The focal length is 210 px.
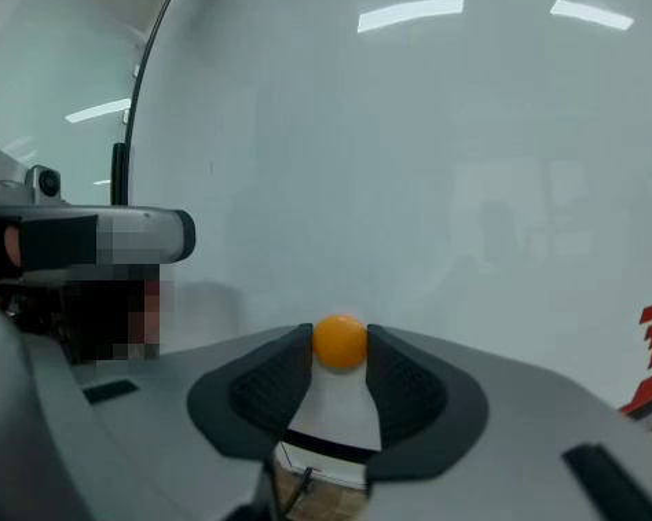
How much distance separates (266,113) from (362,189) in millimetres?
94

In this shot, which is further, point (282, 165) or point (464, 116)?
point (282, 165)

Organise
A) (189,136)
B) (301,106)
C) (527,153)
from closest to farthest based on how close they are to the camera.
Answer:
(527,153) < (301,106) < (189,136)

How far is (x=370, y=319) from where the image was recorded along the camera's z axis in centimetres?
11.6

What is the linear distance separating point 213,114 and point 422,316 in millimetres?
220

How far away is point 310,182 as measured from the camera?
0.12 meters

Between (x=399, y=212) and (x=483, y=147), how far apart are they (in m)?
0.06

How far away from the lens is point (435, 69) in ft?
0.28

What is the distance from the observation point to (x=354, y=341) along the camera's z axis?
109mm

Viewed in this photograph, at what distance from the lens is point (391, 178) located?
104 millimetres

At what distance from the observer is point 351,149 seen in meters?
0.11

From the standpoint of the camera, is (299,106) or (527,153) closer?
(527,153)

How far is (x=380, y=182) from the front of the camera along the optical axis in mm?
106

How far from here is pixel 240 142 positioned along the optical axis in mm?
134

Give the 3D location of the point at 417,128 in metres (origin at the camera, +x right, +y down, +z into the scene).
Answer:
(0.052, -0.073, 0.095)

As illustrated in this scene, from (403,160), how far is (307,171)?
0.06m

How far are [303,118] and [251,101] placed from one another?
0.179 feet

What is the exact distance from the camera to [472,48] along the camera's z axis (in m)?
0.07

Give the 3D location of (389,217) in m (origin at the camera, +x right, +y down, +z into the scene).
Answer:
(0.034, -0.022, 0.106)

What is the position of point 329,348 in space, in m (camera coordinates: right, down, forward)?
(0.002, 0.047, 0.110)

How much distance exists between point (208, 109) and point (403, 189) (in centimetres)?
18.2

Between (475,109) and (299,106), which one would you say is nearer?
(475,109)

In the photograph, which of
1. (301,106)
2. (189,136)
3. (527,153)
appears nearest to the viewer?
(527,153)
